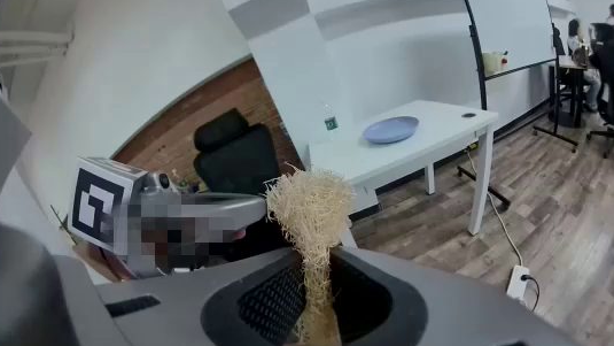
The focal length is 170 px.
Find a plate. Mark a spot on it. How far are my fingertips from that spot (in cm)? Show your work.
Where the fingertips would meet: at (306, 241), depth: about 10.7 cm
Plate: at (391, 130), depth: about 77.6 cm
Forward = object depth - fingertip depth = 77.6 - 10.7 = 66.9 cm
Right of the fingertips: about 35.9 cm
Down from the fingertips: about -18.9 cm
Distance = sqrt(forward^2 + right^2 + down^2) = sqrt(66.9^2 + 35.9^2 + (-18.9)^2) = 78.2 cm
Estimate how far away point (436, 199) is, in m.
1.292
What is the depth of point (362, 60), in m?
1.064
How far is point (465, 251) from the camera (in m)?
0.836
